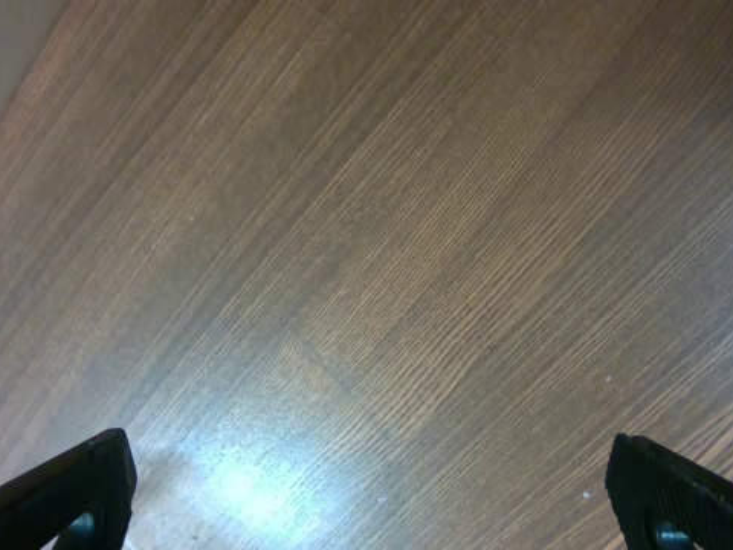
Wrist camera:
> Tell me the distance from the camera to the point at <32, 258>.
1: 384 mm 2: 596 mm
1
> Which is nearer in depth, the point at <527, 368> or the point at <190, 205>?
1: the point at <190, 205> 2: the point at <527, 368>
2
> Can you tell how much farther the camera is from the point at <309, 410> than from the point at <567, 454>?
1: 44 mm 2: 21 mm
1
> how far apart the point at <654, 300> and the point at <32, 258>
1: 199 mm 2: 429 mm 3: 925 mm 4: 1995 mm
2
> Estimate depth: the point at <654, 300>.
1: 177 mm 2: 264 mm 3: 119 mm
2
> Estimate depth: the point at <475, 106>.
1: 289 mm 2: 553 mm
1
